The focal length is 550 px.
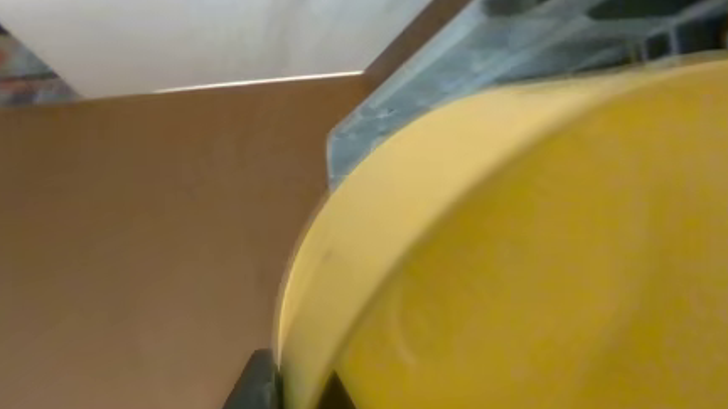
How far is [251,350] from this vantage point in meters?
0.669

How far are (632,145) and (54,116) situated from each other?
2.208 feet

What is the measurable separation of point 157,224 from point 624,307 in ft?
1.942

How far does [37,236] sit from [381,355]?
626 mm

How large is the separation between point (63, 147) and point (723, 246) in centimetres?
67.1

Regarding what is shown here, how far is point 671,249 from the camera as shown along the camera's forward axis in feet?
0.476

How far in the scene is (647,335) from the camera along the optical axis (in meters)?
0.154

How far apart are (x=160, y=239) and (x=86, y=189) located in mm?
110

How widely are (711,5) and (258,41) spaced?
0.396 meters

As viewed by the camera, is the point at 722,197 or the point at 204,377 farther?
the point at 204,377

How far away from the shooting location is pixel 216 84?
66.0 centimetres

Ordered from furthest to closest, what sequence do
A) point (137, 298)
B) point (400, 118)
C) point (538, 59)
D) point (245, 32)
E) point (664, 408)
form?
point (137, 298) → point (245, 32) → point (400, 118) → point (538, 59) → point (664, 408)

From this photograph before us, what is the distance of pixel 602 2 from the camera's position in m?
0.207

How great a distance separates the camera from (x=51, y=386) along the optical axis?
618mm

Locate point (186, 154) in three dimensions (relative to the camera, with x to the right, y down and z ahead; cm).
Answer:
(-22.2, -6.3, 66.0)

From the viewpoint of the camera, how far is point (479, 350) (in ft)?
0.487

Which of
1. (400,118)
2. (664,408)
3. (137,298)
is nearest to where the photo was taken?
(664,408)

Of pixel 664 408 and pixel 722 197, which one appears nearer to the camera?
pixel 722 197

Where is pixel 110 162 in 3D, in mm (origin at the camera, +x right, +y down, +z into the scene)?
(-312, -52, 640)

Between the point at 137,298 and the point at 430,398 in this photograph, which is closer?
the point at 430,398

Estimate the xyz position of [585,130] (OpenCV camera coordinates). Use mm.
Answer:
(47, -16, 122)

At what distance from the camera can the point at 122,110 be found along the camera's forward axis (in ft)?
2.118

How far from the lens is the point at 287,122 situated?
0.689 meters
